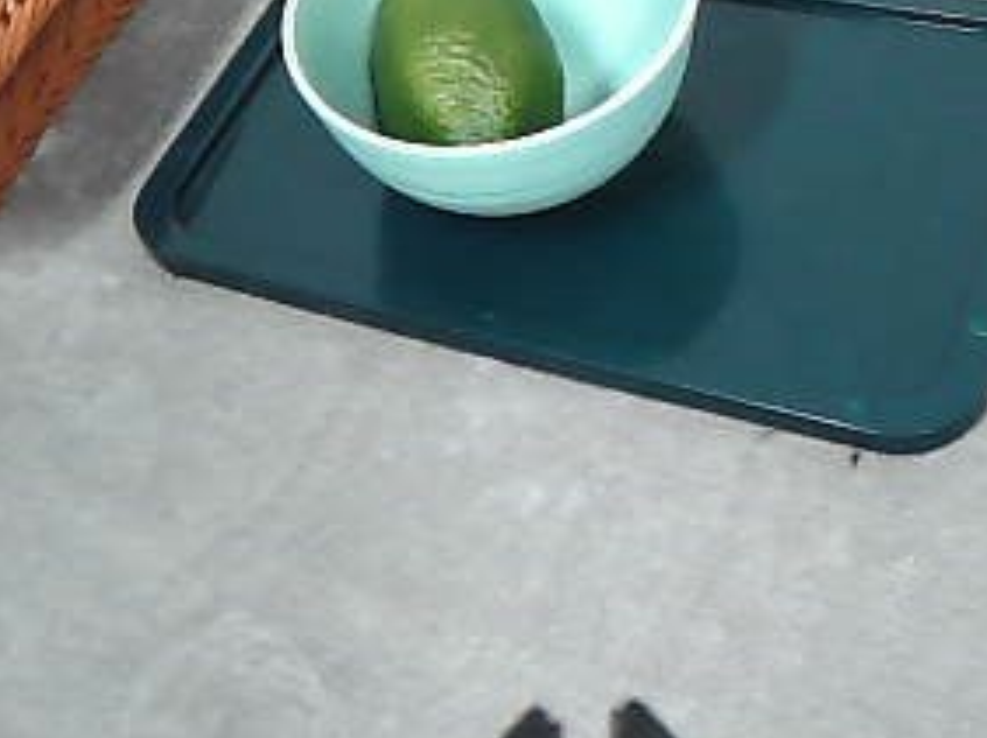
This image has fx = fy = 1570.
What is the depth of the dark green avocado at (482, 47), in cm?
45.7
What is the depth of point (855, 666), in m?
0.38
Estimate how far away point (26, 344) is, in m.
0.48
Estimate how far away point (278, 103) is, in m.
0.52
